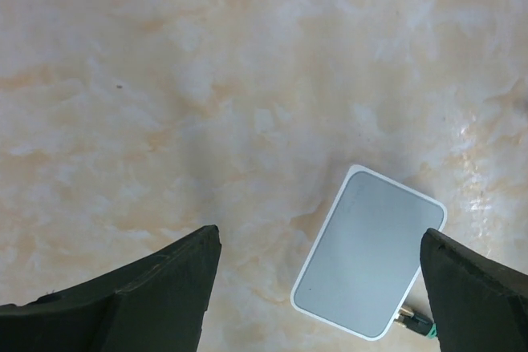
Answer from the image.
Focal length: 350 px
Operator: How far back from the lens is the small white box? Round it. Don't use digits.
Robot: nine inches
Operator: How far back from the lens is the bench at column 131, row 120? Round it. Don't use digits.
Robot: nine inches
Operator: the small white box, width
Round it. Don't use digits.
Robot: three inches
Operator: how long the small white box in real life
Round it. Don't use digits.
Robot: four inches
